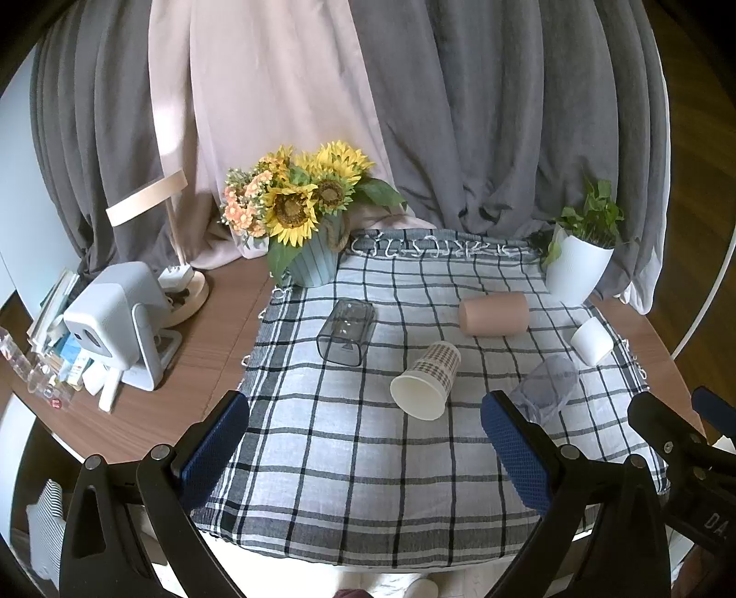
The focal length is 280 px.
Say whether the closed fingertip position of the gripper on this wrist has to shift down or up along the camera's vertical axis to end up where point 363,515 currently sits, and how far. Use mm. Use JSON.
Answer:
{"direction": "down", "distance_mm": 191}

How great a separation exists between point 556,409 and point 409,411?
0.20 metres

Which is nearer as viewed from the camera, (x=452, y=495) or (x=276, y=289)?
(x=452, y=495)

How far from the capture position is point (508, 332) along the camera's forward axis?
423mm

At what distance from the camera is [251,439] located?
1.075 feet

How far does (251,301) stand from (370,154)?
39.1 centimetres

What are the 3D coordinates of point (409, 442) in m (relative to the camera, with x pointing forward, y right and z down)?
(0.324, 0.056, 0.162)

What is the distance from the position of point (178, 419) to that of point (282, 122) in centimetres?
57.6

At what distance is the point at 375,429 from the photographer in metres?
0.34

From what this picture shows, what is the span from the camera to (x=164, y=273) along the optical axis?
1.811 ft

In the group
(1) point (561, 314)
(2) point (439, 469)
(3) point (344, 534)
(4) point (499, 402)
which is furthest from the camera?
(1) point (561, 314)

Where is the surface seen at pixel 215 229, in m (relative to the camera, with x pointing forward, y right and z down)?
(0.676, -0.411, -0.228)

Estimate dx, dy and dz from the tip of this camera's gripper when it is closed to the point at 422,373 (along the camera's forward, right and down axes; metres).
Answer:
(0.192, 0.068, 0.037)

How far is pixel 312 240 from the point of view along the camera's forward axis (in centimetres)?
48.3

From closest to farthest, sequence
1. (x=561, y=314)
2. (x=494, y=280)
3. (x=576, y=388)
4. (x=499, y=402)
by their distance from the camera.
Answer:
(x=499, y=402)
(x=576, y=388)
(x=561, y=314)
(x=494, y=280)

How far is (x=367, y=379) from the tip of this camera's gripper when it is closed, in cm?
27.7

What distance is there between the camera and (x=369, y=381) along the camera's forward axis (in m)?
0.40

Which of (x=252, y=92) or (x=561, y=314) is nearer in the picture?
(x=252, y=92)

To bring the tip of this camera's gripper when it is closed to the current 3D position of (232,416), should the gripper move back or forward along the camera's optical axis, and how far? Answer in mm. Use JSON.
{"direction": "back", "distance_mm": 40}

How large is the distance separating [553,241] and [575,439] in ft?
1.23

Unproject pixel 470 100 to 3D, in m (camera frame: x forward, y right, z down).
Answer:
(0.397, 0.201, -0.403)

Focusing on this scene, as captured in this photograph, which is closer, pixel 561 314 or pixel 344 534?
pixel 344 534

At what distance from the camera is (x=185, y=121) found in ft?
1.43

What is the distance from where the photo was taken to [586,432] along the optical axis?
29.1 centimetres

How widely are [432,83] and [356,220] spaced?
0.35m

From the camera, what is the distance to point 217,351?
45.6cm

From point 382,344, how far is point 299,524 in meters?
0.29
